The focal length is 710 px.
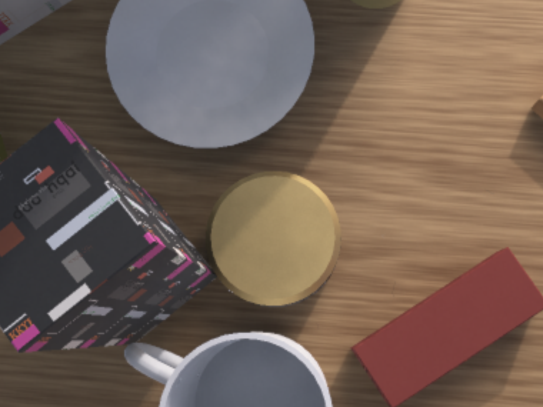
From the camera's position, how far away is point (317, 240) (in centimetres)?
44.0

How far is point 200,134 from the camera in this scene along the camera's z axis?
0.477m

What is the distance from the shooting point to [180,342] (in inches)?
18.45

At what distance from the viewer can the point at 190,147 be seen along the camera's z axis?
492 mm

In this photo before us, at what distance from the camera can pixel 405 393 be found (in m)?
0.426

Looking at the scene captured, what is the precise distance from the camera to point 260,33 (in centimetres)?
49.9
